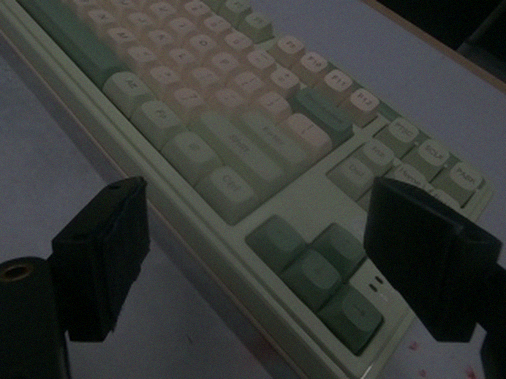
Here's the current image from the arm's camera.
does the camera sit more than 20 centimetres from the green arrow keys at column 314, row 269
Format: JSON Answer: {"result": false}
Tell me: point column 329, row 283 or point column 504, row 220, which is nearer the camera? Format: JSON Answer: {"result": "point column 329, row 283"}
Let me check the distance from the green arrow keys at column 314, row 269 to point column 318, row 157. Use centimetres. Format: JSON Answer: {"result_cm": 6.3}
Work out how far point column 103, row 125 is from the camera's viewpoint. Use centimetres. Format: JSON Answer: {"result_cm": 15.1}
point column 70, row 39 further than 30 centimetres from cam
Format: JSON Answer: {"result": false}
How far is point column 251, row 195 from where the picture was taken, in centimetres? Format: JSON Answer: {"result_cm": 14.2}
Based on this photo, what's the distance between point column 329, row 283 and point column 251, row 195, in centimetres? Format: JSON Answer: {"result_cm": 4.5}
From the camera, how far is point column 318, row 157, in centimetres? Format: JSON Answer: {"result_cm": 17.1}
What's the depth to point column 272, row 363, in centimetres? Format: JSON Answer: {"result_cm": 13.2}
